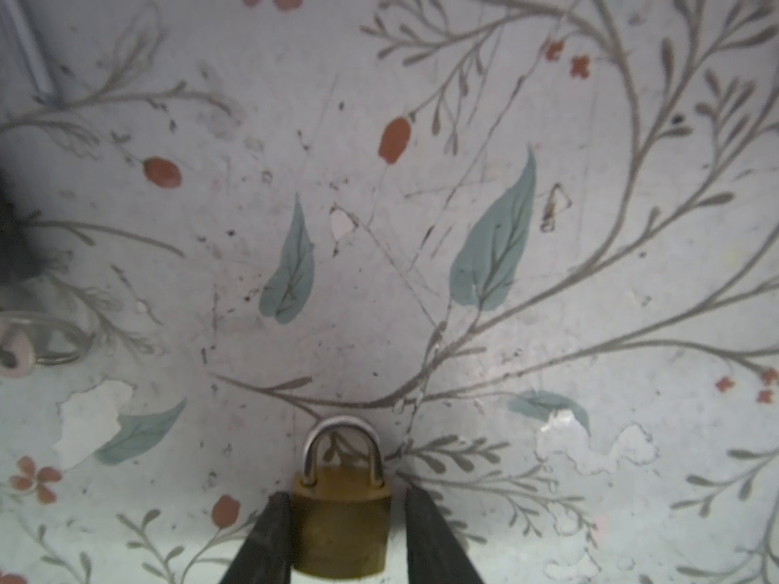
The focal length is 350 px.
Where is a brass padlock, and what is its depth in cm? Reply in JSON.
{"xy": [341, 499], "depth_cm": 8.5}
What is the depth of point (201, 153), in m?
0.074
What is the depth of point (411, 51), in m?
0.067
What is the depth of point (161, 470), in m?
0.096
